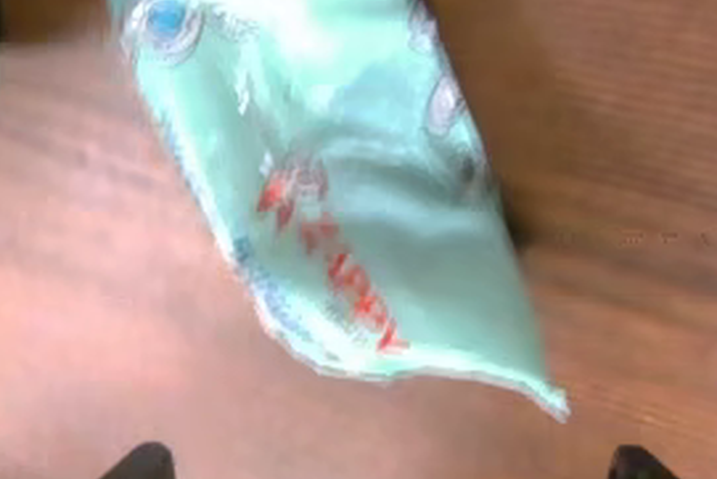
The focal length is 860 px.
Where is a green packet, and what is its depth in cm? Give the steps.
Location: (276, 35)
Endpoints: (204, 214), (462, 98)
Size in the image = sqrt((462 - 204)^2 + (214 - 98)^2) = 283 px
Actual size ≈ 5.5 cm
Depth = focal length * actual size / size in the image = 860 * 5.5 / 283 = 16.7 cm
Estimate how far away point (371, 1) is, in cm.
15.6
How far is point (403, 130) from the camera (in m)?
0.169
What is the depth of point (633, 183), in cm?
16.6
